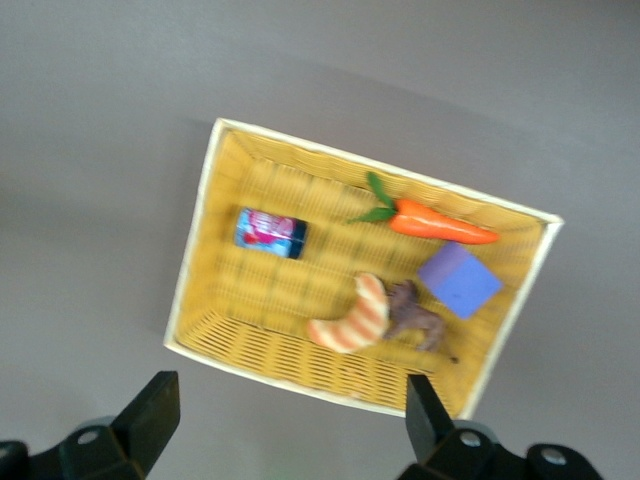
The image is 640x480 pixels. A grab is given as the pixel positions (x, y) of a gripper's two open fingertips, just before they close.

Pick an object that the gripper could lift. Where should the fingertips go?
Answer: [[267, 253], [279, 203]]

